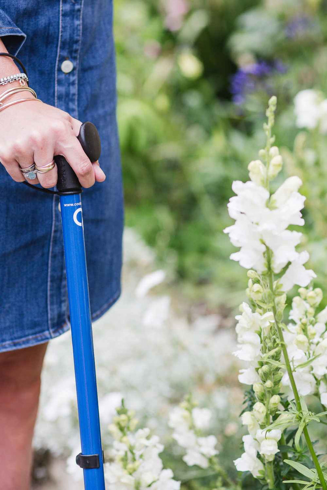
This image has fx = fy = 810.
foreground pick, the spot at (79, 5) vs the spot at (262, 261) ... The spot at (262, 261)
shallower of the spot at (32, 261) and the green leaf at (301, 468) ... The green leaf at (301, 468)
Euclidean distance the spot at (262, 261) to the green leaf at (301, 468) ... 208mm
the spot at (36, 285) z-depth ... 944mm
